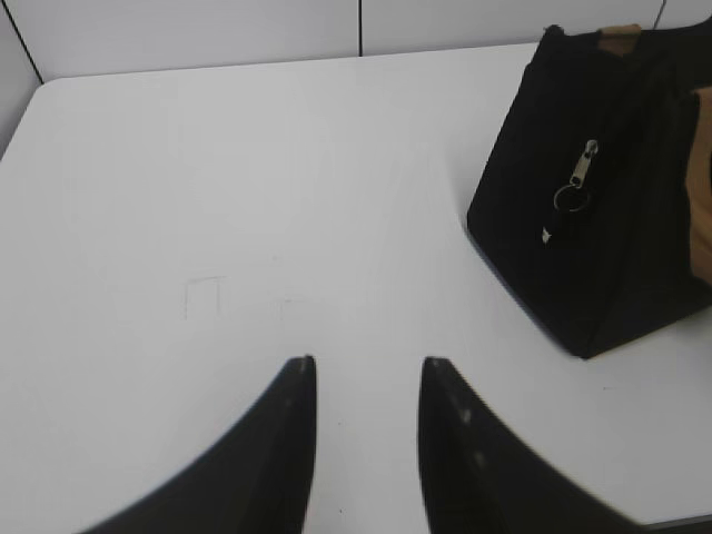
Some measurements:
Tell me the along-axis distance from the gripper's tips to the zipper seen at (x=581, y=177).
20.7 centimeters more.
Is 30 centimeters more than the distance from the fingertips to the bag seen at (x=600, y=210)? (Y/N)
Y
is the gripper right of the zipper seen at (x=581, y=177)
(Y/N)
N
